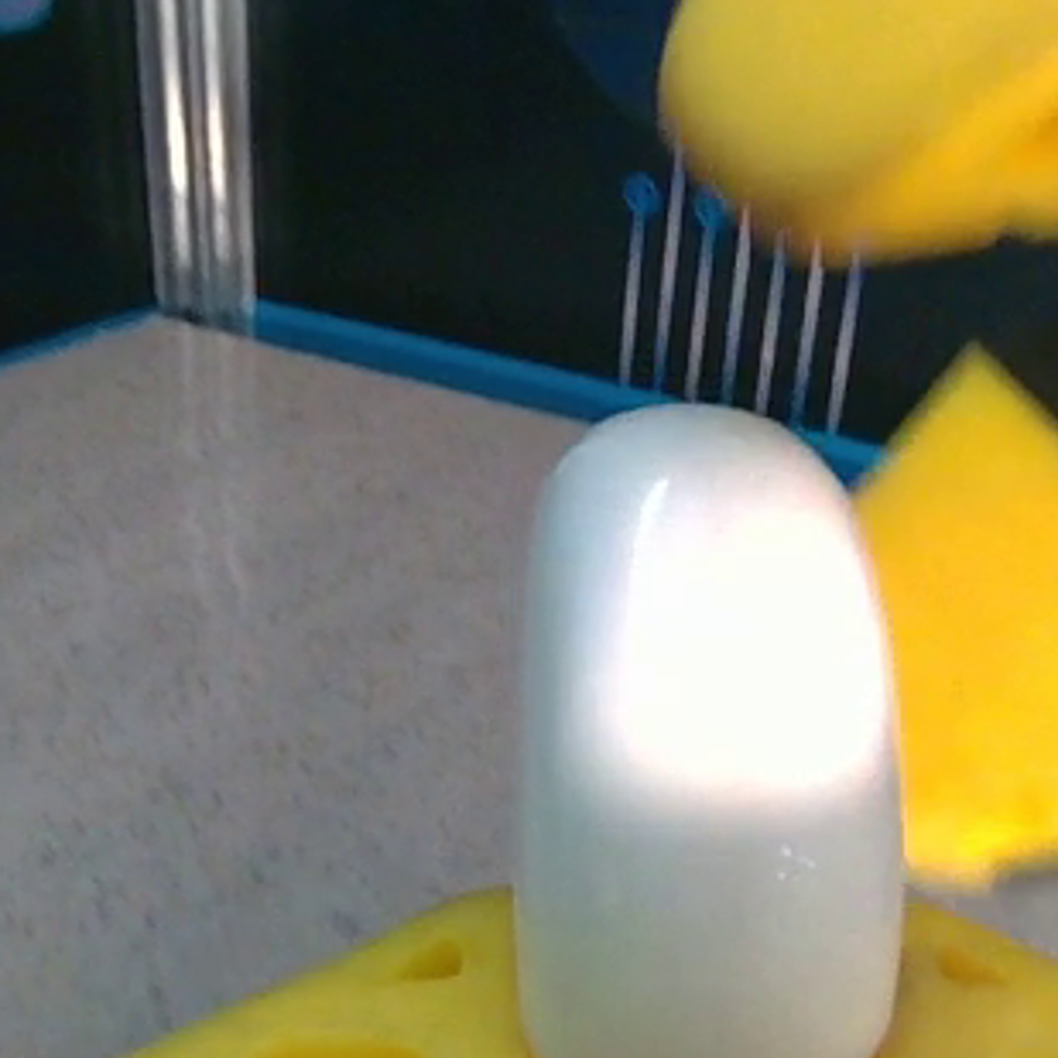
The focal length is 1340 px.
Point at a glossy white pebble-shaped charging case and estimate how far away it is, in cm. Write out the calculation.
Position in the image: (707, 891)
Endpoints: (522, 811), (898, 811)
Apparent size = 898 - 522 = 376 px
Physical size ~ 1.8 cm
Depth = focal length * physical size / apparent size = 1340 * 1.8 / 376 = 6.4 cm
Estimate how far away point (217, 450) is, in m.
0.544
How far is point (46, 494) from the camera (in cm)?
49.2
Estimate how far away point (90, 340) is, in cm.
64.4
